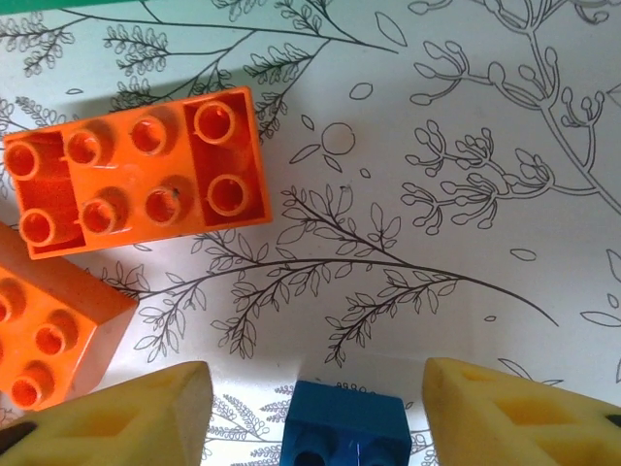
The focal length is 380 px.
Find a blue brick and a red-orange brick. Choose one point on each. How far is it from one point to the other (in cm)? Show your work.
Blue brick: at (347, 427), depth ≈ 9.3 cm
Red-orange brick: at (136, 180), depth ≈ 9.0 cm
Gap across the image ≈ 7.9 cm
Depth gap = 9.3 - 9.0 = 0.3 cm
Straight-line distance = √(gap across the image² + depth gap²) = √(7.9² + 0.3²) = 7.9 cm
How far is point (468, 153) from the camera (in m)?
0.100
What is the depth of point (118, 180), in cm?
9.0
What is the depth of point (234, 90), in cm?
8.5
